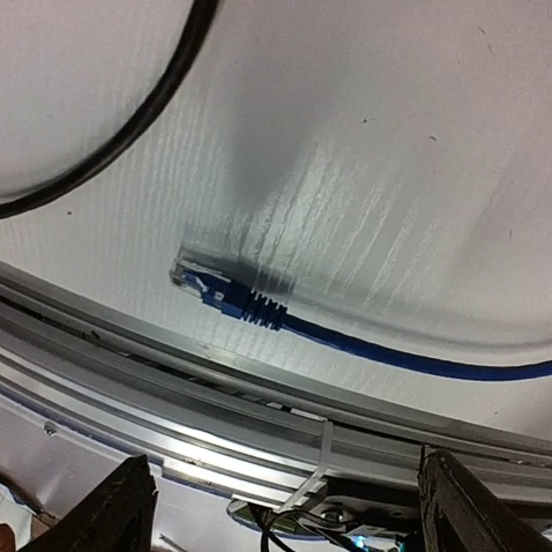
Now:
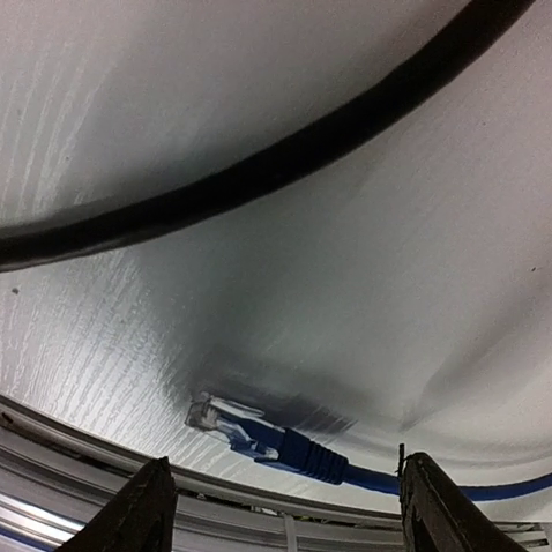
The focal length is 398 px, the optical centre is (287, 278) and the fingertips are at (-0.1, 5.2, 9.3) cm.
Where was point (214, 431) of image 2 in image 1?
[186, 286]
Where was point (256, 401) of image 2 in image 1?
[216, 265]
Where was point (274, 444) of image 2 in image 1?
[222, 290]
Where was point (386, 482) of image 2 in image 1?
[336, 338]
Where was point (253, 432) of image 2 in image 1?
[207, 282]
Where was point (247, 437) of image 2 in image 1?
[204, 286]
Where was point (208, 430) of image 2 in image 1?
[181, 285]
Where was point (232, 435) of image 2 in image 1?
[198, 288]
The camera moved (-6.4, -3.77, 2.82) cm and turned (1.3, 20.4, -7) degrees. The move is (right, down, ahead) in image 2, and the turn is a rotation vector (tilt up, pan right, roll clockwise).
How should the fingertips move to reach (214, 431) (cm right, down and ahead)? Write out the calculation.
In image 1: (186, 286)
Lens distortion: significant, but it mostly cancels in the depth
With the camera's turn undone = (186, 286) rotated by (-1.3, -20.4, 7) degrees = (11, 273)
Disparity in x = 11 - 214 = -203 px
Pixels from centre = 11 - 287 = -276 px
Depth = (focal length * move right - pixels from centre * move ahead) / disparity = (398 * (-6.4) - (-276) * 2.82) / (-203) = (-2547.2 - (-778.32)) / (-203) = -1768.88 / (-203) = 8.7 cm
Right of the camera ≈ -1.7 cm
Down from the camera ≈ 3.6 cm
Offset = (right, down, depth) - fingertips = (-1.7, 3.6, 8.7) - (-0.1, 5.2, 9.3) = (-1.6, -1.6, -0.6) cm
Between the fingers? maybe
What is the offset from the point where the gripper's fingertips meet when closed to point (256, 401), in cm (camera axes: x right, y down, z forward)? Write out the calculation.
In image 1: (216, 265)
Lens distortion: small
With the camera's turn undone = (216, 265) rotated by (-1.3, -20.4, 7) degrees = (55, 254)
Disparity in x = 55 - 256 = -201 px
Pixels from centre = 55 - 287 = -232 px
Depth = (focal length * move right - pixels from centre * move ahead) / disparity = (398 * (-6.4) - (-232) * 2.82) / (-201) = (-2547.2 - (-654.24)) / (-201) = -1892.96 / (-201) = 9.4 cm
Right of the camera = (x - centre x) * depth / focal length = (256 - 287) * 9.4 / 398 = -0.7 cm
Down from the camera = (y - centre y) * depth / focal length = (401 - 278) * 9.4 / 398 = 2.9 cm
Offset = (right, down, depth) - fingertips = (-0.7, 2.9, 9.4) - (-0.1, 5.2, 9.3) = (-0.6, -2.3, 0.1) cm
Between the fingers? no
